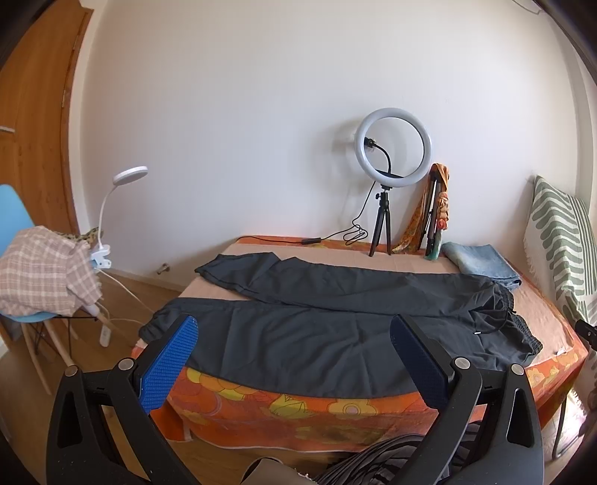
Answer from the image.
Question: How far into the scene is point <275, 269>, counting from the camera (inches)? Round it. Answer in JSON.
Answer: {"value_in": 25}

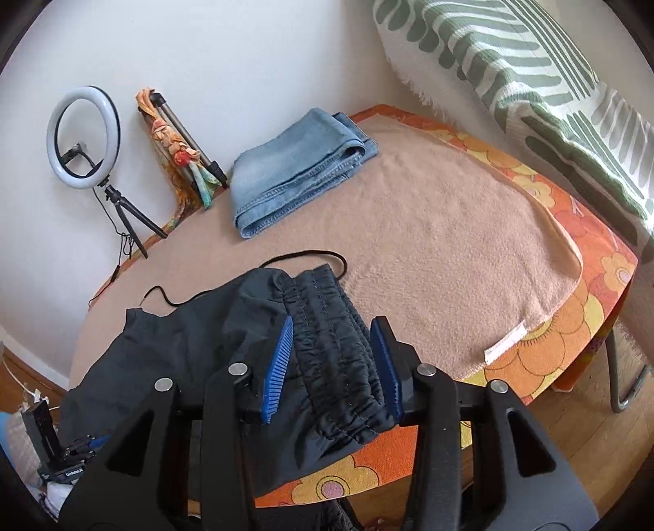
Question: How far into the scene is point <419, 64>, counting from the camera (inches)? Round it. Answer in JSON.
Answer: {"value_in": 15}

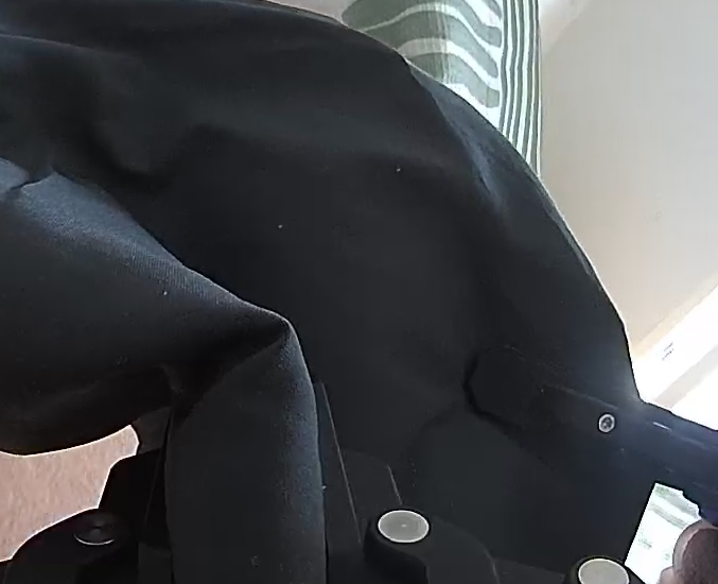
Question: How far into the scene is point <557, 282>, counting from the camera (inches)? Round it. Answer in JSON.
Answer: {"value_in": 7}

